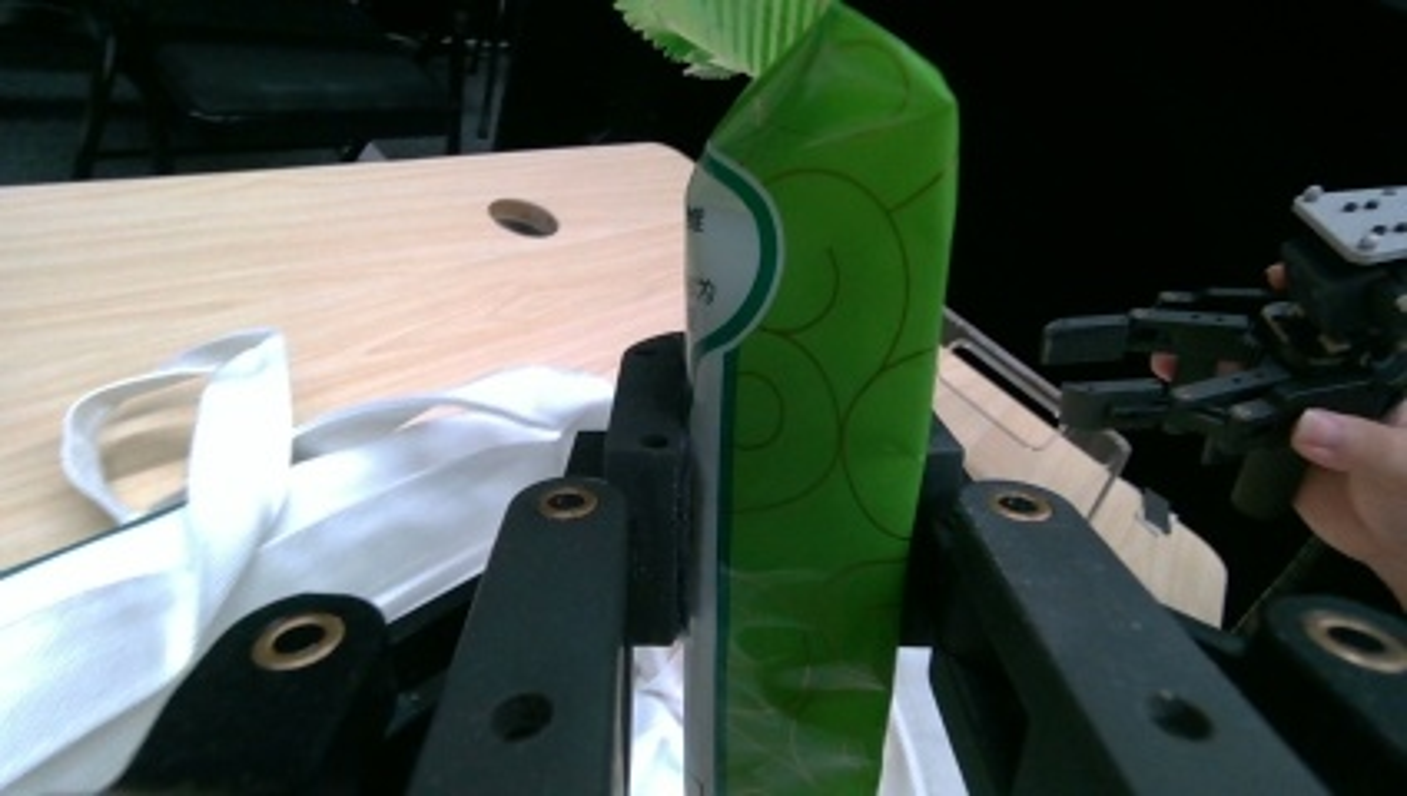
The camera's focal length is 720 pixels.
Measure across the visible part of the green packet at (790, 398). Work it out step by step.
Real span ≈ 2.5 cm
Endpoints: (696, 395), (931, 404)
Span in pixels = sqrt((931 - 696)^2 + (404 - 395)^2) = 235 px
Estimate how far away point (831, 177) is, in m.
0.07
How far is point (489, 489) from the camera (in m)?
0.22
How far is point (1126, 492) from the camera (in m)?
0.54
